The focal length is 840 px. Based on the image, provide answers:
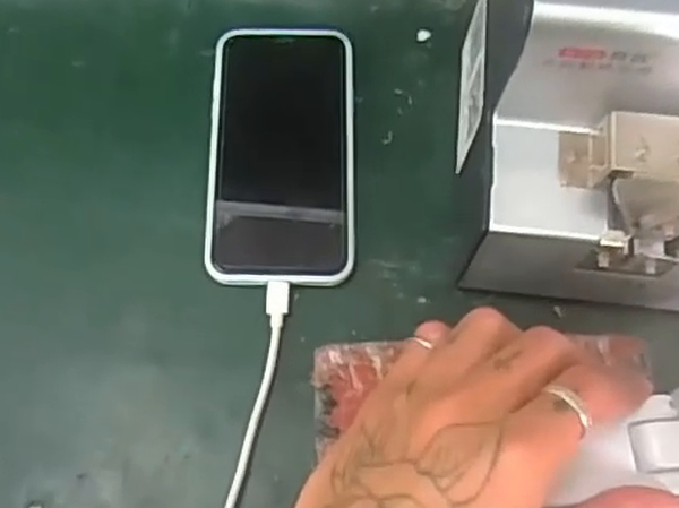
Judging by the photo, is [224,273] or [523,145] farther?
[224,273]

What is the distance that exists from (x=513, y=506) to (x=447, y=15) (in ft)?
0.960

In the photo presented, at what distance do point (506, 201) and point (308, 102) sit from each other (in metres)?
0.140

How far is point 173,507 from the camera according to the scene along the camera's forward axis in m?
0.381

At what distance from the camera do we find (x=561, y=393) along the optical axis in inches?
11.95

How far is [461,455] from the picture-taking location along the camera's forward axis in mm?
288

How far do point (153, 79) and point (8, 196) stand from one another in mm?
100

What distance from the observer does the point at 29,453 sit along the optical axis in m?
0.392

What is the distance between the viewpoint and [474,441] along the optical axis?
0.289 metres

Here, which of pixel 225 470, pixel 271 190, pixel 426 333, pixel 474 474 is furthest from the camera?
pixel 271 190

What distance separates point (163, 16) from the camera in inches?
18.58

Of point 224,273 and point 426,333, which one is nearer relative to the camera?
point 426,333

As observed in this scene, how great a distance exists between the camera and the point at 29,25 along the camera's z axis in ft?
1.505

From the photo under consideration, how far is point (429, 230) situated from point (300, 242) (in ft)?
0.225

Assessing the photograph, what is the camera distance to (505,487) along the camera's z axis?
283 millimetres

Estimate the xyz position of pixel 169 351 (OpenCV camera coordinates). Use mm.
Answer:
(-83, 47, 407)

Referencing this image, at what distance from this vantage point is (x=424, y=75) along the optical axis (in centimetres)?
46.7

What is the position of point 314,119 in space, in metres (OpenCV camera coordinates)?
(-0.014, -0.071, 0.446)

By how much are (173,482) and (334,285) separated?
0.392 ft

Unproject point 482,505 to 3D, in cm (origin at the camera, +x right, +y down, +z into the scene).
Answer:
(4.7, 8.3, 28.3)

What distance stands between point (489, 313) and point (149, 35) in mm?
258

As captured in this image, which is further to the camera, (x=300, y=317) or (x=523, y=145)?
(x=300, y=317)

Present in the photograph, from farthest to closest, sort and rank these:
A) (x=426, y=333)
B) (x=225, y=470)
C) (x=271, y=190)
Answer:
(x=271, y=190)
(x=225, y=470)
(x=426, y=333)
